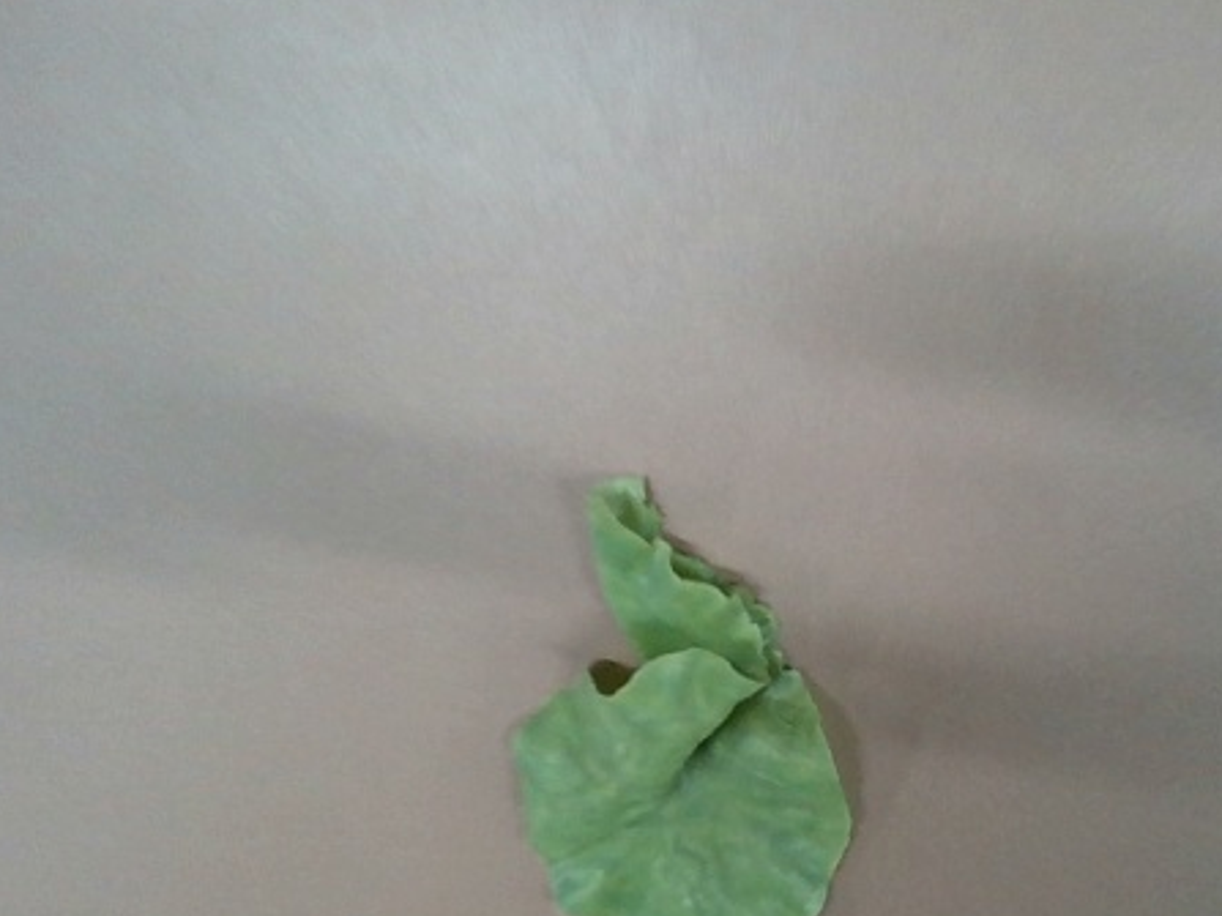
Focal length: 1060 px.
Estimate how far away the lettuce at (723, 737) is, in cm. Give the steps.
Actual size ≈ 8.2 cm
Edges: (563, 687), (837, 773)
Size in the image = sqrt((837 - 563)^2 + (773 - 687)^2) = 287 px
Distance from the camera = focal length * actual size / size in the image = 1060 * 8.2 / 287 = 30.3 cm
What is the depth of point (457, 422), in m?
0.286
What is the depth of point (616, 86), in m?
0.254
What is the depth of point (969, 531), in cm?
28.5
